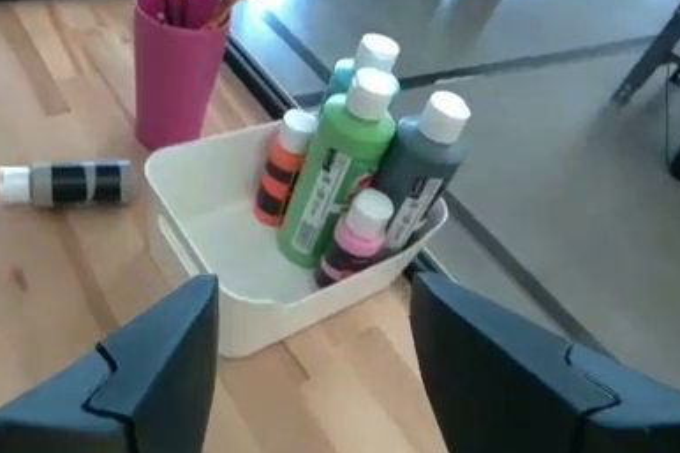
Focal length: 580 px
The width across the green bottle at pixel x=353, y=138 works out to 5 cm.
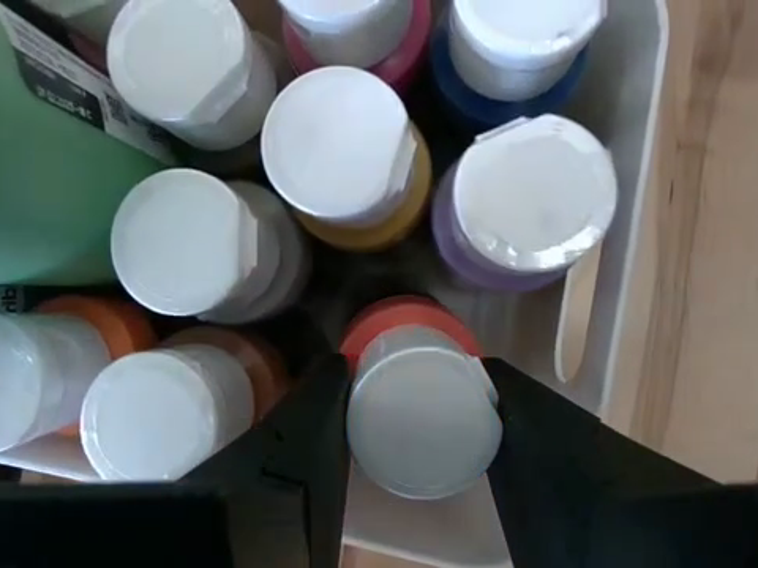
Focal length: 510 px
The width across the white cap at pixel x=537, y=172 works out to 3 cm.
